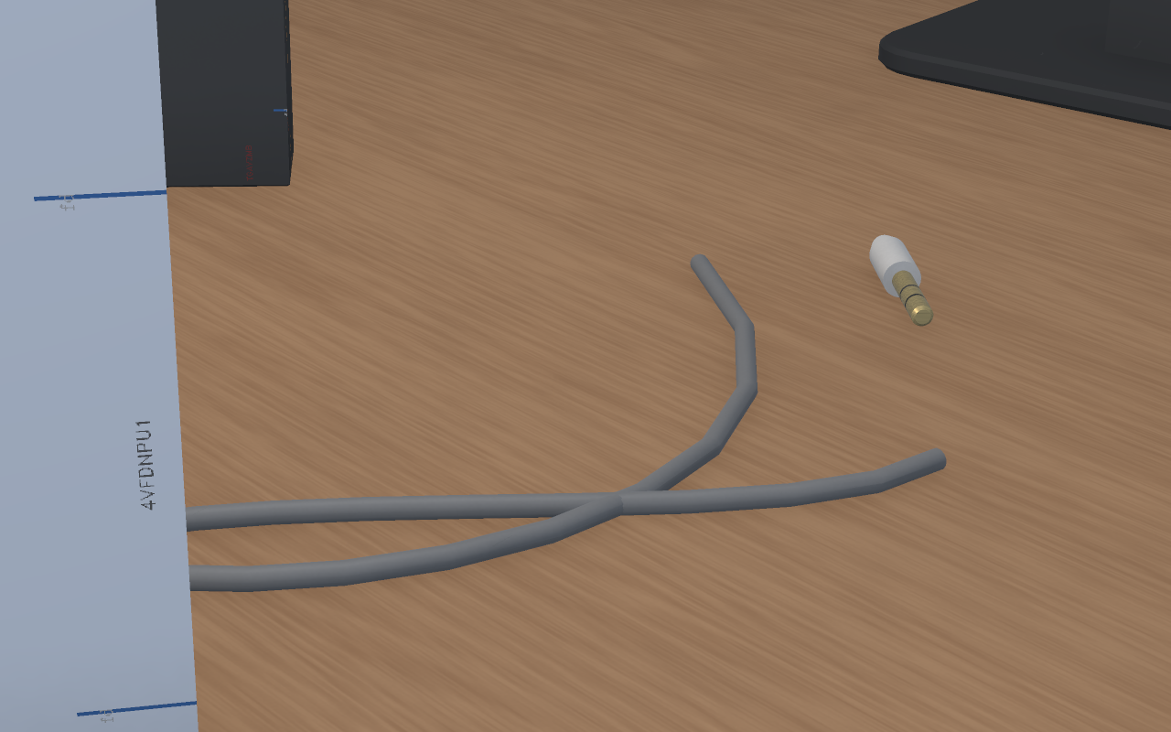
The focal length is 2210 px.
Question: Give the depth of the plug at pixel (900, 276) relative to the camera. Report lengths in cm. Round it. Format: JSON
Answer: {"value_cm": 65}

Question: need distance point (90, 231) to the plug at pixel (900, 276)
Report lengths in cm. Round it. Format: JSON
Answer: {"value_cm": 34}

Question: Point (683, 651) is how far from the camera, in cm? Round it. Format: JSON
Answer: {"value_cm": 46}

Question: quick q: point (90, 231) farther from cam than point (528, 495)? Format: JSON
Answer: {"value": false}

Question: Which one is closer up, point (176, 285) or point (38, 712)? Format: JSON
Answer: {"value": "point (38, 712)"}

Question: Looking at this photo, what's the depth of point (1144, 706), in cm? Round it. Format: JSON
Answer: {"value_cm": 44}

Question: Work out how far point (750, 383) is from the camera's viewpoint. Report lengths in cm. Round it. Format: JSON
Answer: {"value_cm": 58}

